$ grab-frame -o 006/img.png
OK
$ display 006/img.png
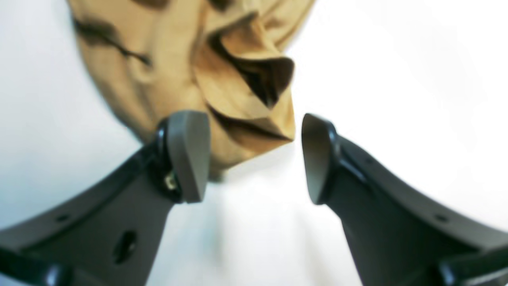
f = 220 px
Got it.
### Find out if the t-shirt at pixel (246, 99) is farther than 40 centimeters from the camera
no

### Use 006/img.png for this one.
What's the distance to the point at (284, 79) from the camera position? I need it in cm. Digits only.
16

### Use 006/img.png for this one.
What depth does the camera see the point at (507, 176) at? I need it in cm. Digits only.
18

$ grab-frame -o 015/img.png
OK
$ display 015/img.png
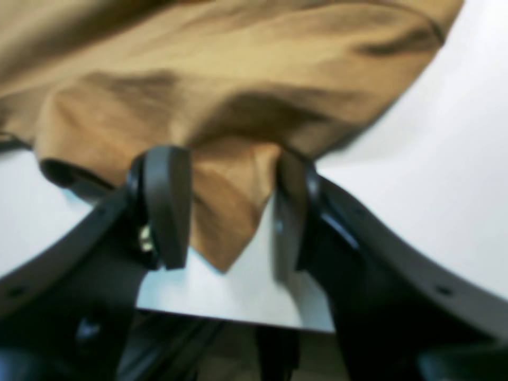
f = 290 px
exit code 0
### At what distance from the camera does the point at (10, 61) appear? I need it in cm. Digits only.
13

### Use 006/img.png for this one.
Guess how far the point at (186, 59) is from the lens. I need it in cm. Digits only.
16

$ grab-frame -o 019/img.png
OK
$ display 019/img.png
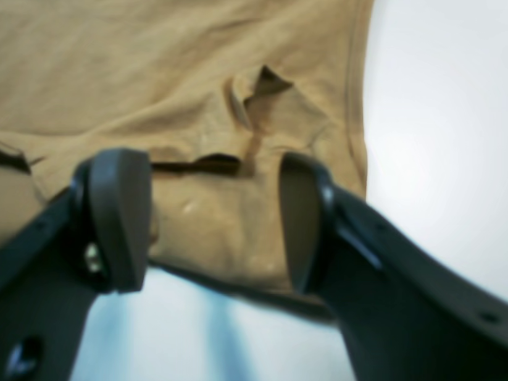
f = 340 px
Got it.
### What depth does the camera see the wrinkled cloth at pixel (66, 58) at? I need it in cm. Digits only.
24

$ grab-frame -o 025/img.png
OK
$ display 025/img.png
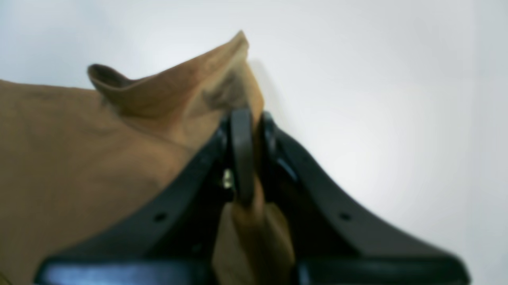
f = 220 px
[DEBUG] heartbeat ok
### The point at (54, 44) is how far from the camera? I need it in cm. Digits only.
21

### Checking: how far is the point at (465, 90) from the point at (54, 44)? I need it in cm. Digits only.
36

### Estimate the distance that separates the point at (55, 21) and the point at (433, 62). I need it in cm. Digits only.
35

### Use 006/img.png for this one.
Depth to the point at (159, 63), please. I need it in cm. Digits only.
16

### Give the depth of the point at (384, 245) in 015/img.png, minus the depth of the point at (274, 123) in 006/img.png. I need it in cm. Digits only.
-9

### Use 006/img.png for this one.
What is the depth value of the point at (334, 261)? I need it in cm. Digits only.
16

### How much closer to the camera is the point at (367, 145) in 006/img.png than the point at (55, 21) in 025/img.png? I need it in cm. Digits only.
4

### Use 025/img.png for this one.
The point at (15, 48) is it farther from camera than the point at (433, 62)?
yes

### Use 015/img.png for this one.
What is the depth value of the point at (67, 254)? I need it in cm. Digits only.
6

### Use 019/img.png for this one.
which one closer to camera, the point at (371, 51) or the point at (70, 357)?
point at (70, 357)

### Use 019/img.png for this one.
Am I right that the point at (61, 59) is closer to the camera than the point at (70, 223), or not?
no

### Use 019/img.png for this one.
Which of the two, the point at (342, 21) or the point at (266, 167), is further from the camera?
point at (342, 21)

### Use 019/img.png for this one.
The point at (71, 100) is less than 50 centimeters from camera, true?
yes

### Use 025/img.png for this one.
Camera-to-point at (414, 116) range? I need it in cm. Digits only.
16

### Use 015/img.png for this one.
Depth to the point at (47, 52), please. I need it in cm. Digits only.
13

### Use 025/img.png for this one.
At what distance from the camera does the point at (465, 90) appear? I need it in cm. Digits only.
16

